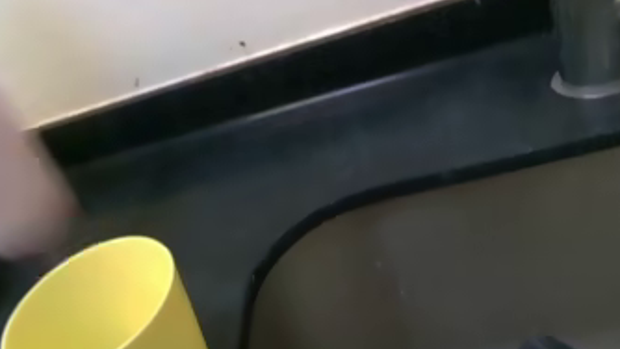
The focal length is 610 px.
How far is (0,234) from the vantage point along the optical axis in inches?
11.82

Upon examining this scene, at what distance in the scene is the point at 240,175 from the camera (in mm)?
433

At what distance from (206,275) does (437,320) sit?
15.2 cm

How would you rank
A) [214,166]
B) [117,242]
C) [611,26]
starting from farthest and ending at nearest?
[214,166] > [611,26] > [117,242]

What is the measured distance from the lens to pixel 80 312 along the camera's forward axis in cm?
26.0

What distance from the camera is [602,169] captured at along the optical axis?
35.8cm

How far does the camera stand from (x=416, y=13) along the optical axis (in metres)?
0.457

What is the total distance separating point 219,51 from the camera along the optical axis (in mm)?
489

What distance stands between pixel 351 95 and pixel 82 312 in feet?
0.921

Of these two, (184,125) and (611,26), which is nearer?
(611,26)

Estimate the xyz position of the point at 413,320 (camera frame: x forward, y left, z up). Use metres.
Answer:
(0.402, -0.062, -0.091)

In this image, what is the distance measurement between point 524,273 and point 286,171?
6.18 inches

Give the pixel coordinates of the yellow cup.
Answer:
(116, 342)

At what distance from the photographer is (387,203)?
37.2cm

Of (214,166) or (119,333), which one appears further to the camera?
(214,166)

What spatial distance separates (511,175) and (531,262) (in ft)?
0.194

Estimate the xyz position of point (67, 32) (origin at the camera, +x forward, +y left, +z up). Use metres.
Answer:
(0.482, 0.203, 0.119)

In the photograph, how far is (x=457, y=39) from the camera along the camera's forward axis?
0.466 meters
